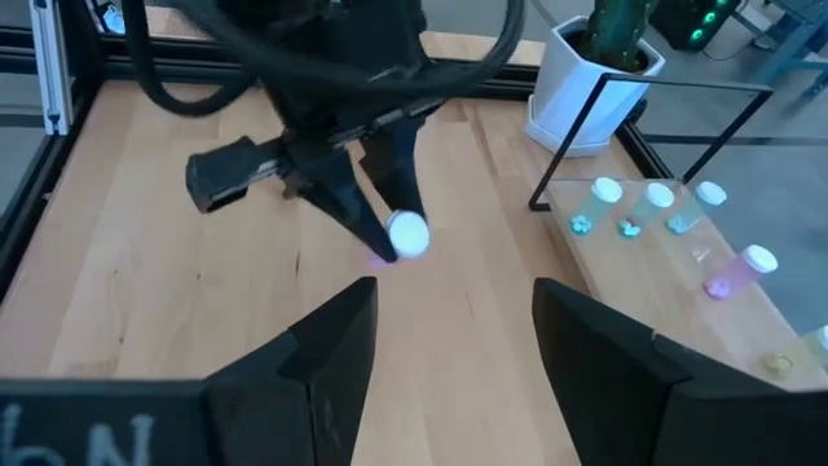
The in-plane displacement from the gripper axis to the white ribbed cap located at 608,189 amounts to 0.175 m to the right and 0.050 m down.
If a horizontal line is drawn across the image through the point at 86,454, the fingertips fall above it.
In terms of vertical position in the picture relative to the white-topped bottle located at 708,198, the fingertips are further down.
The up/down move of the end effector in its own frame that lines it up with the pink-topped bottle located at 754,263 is 0.107 m down.
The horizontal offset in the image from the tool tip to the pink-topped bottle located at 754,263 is 0.299 m to the right.
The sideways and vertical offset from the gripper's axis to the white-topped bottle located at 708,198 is 0.292 m to the right and 0.066 m down.
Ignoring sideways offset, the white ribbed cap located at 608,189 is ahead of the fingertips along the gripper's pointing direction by 0.288 m.
